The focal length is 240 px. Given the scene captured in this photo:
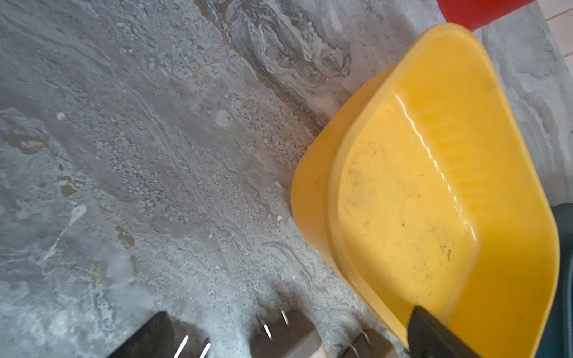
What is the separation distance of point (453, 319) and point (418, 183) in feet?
0.433

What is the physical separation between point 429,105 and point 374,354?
0.620ft

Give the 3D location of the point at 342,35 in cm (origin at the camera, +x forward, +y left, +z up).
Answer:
(18.5, -4.3, 10.2)

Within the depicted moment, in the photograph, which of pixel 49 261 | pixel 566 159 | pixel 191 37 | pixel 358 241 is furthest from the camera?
pixel 566 159

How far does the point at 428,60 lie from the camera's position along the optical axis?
6.63 inches

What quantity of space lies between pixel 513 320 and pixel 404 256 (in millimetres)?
107

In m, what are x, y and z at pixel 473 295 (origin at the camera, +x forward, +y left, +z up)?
(0.234, -0.185, -0.108)

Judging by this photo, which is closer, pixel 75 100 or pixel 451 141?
pixel 75 100

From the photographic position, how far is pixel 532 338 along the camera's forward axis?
19.2 centimetres

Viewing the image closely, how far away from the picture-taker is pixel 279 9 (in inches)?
6.40

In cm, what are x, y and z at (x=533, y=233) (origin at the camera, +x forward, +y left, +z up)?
(21.5, -22.4, -4.6)

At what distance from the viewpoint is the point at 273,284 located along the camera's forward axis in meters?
0.161

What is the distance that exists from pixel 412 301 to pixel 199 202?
0.202 meters

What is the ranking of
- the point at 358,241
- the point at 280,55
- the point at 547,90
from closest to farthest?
the point at 280,55 → the point at 358,241 → the point at 547,90

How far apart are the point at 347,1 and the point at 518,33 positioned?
0.277 metres

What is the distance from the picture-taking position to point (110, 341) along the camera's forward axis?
0.123 m

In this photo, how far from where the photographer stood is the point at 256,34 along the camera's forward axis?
15.6cm

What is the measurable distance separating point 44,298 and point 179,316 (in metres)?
0.061

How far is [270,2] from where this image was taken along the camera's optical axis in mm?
160

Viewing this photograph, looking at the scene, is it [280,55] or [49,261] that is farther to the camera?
[280,55]

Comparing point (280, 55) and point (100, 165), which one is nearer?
point (100, 165)

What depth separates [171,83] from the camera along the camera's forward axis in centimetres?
13.5

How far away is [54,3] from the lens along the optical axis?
0.114 m
